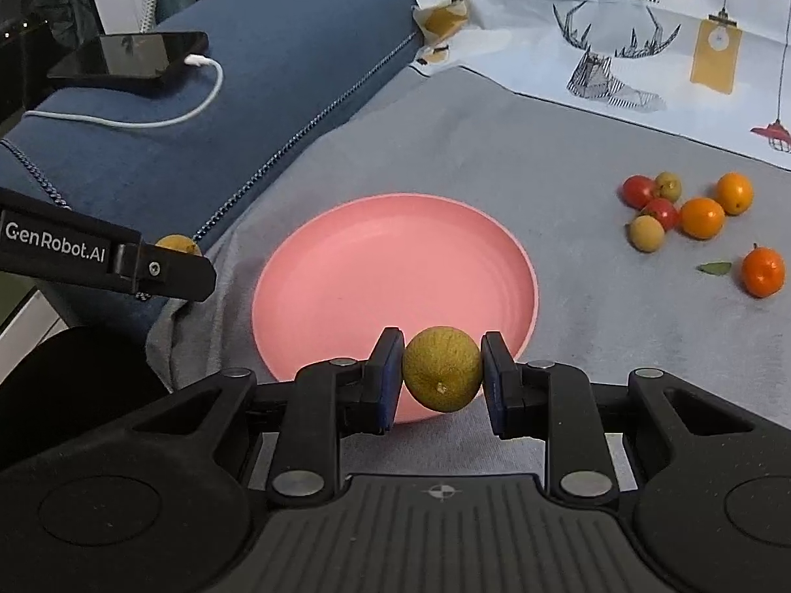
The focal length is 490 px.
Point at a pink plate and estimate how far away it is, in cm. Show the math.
Pixel: (413, 262)
Opposite edges: (255, 294), (533, 268)
Size in pixels = sqrt((533 - 255)**2 + (294 - 268)**2) = 279 px
Actual size ~ 20.1 cm
Depth = focal length * actual size / size in pixels = 490 * 20.1 / 279 = 35.3 cm
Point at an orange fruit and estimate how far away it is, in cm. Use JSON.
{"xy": [700, 215], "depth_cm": 37.8}
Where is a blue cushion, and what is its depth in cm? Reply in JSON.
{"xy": [315, 32], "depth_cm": 45.6}
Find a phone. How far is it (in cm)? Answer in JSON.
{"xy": [115, 62], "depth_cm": 32.0}
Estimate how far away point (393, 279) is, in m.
0.364
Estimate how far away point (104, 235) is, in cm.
10.2
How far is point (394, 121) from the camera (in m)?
0.504
